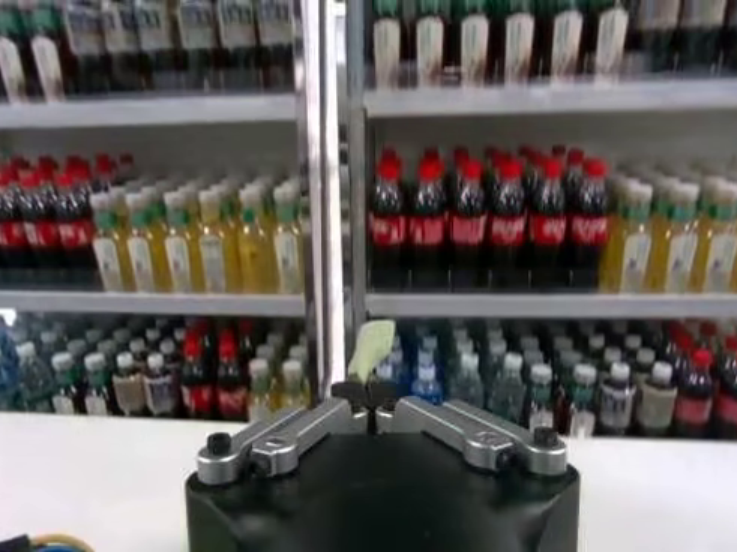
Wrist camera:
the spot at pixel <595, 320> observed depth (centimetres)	114
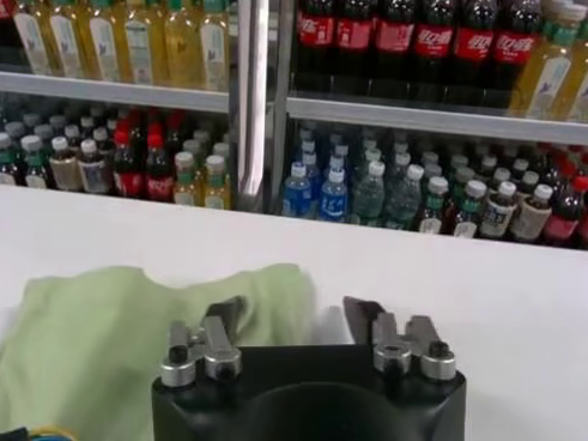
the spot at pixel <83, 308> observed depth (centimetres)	21
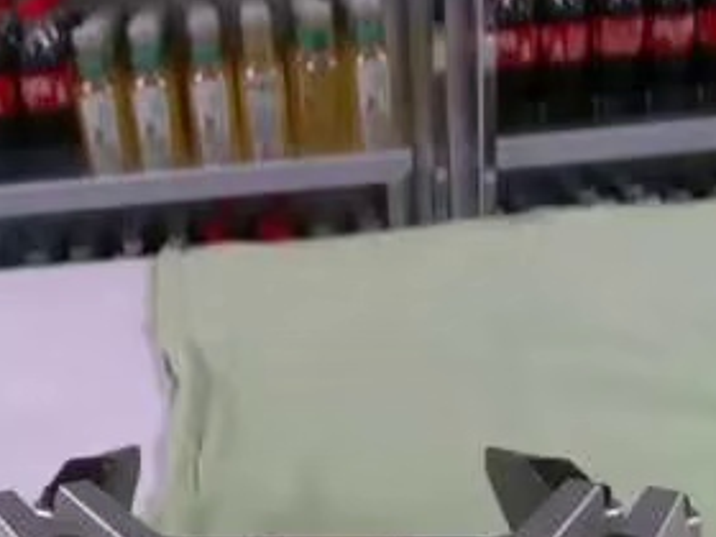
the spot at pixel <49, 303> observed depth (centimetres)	53
